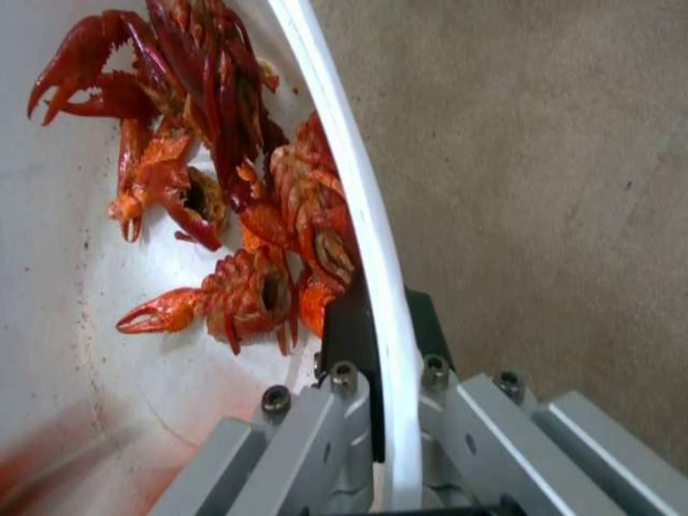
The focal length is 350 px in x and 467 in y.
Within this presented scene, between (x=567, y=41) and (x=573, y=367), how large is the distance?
1.460 feet

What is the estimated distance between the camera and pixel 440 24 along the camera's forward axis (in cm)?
63.5

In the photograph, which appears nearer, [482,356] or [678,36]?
[678,36]

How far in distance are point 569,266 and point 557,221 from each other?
6.8 centimetres

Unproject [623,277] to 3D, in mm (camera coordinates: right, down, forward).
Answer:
(500, 26, 613)

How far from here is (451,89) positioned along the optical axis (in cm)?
65.0

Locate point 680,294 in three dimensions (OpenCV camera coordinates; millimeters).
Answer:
(579, 47, 590)

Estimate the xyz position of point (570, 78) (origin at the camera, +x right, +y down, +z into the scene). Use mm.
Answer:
(387, -229, 585)

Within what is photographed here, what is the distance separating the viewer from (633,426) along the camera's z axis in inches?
25.42

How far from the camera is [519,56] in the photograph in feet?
1.982

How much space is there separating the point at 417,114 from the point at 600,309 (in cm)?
43.4

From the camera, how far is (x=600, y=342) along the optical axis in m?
0.646

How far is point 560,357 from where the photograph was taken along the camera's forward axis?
0.673 m

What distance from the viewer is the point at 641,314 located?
24.29 inches

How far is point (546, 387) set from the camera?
68.4 cm

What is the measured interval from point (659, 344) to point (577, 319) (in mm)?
132

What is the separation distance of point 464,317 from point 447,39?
409 mm

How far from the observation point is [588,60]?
0.572 m

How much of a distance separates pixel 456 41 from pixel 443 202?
22.2 cm
